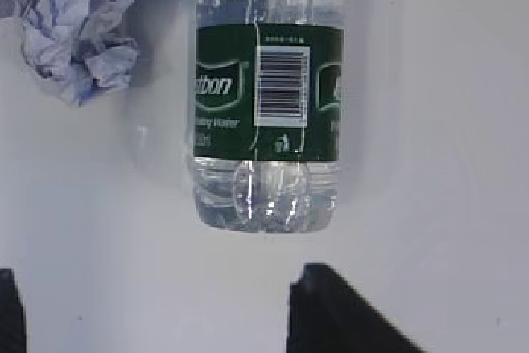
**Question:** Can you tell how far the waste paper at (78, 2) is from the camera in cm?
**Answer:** ~29.1 centimeters

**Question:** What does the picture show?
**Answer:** A clear plastic bottle with a green label lies on a white surface near a crumpled piece of paper, with two dark gripper fingers at the bottom edge.

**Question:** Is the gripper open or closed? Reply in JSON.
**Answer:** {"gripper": "open"}

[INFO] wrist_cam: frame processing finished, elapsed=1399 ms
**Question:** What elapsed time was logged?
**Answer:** The logged elapsed time was 1399 ms.

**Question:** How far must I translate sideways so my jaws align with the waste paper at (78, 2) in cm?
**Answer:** left by 2.5 centimeters

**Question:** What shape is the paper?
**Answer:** An irregular crumpled ball

